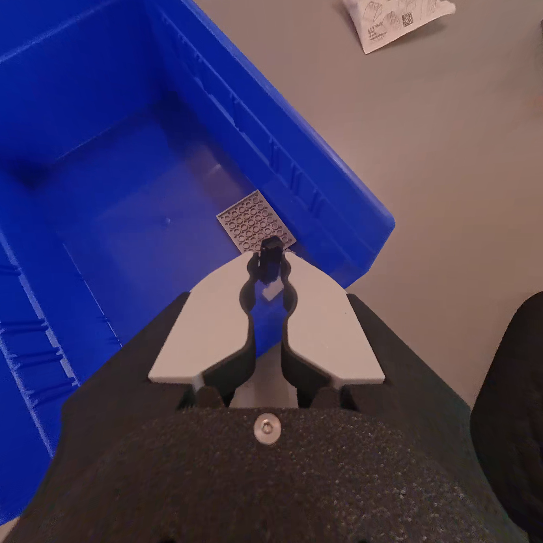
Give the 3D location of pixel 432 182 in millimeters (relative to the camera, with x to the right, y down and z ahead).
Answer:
(159, -87, 224)

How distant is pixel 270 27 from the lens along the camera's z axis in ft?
0.888

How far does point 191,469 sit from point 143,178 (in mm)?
260

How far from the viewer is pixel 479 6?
10.48 inches

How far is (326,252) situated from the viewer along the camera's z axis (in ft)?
0.595

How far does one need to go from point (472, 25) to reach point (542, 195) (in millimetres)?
215

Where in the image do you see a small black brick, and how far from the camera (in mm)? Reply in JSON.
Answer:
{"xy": [270, 258], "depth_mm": 128}

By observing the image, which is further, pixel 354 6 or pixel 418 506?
pixel 354 6

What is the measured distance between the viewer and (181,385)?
61mm

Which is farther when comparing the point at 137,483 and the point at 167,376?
the point at 167,376

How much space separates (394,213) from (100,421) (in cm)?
24.7

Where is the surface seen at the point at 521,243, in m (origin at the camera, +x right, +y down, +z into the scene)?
(0.230, -0.025, 0.209)

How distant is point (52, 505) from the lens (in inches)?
1.62

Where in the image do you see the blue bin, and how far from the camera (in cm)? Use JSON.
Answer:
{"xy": [338, 182], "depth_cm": 12.5}

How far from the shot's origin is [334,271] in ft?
0.588

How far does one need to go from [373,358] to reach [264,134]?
0.154 metres

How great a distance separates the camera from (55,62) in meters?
0.186

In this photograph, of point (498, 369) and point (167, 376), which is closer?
point (167, 376)

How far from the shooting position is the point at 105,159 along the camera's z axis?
0.239 meters
